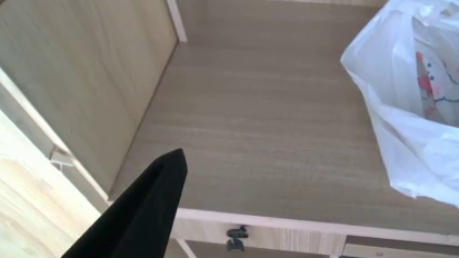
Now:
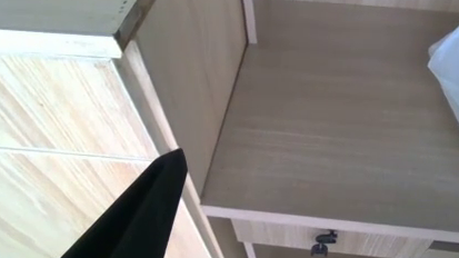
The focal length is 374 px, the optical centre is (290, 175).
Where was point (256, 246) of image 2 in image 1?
[189, 242]
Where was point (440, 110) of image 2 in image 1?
[361, 105]
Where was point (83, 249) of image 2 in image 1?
on the gripper
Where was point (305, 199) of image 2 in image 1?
[211, 194]
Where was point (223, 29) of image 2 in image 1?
[135, 27]
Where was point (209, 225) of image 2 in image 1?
hidden
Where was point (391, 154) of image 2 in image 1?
[305, 148]
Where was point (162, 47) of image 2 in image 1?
[26, 44]
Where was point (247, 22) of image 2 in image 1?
[174, 21]
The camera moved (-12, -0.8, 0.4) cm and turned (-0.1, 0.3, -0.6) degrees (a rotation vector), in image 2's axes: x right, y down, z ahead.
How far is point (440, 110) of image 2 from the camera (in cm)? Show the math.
Match in image 1: (361, 105)
Lens distortion: small
With the camera's turn undone = (361, 105) rotated by (0.1, -0.3, 0.6) degrees = (360, 105)
Parallax in x = 360 - 440 = -80 px
Pixels from centre = 360 - 290 = 70 px
Depth = (focal length × move right - pixels from centre × move ahead) / parallax = (374 × (-12) - 70 × 0.4) / (-80) = (-4488 - 28) / (-80) = -4516 / (-80) = 56.5 cm
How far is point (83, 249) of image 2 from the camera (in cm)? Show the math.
Match in image 1: it moves with the camera, so can't triangulate
Depth by eye ≈ 8.6 cm
